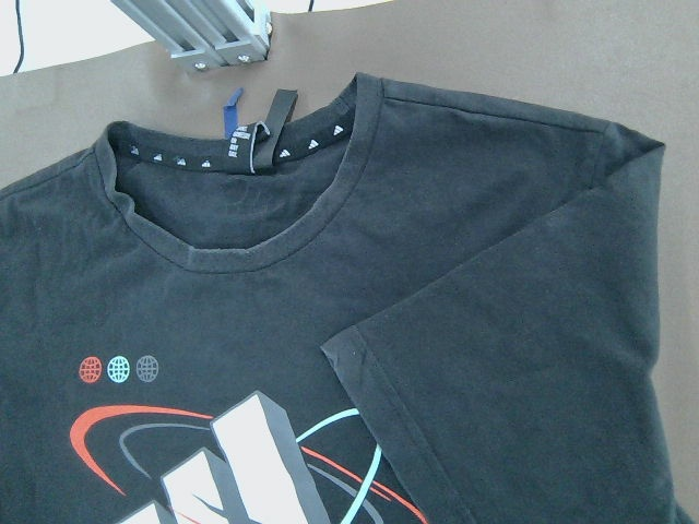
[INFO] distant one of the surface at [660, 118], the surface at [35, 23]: The surface at [35, 23].
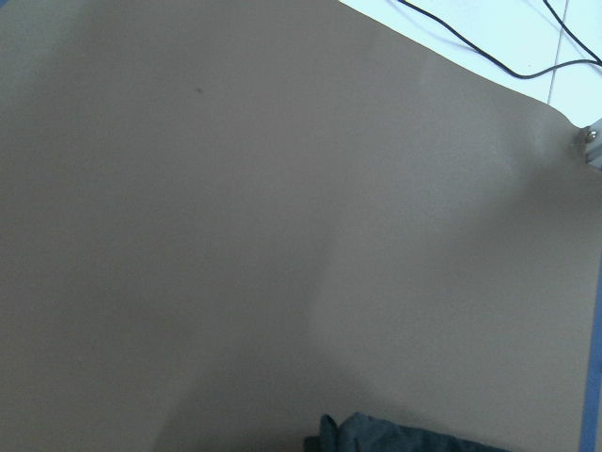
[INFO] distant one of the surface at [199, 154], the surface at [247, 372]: The surface at [199, 154].
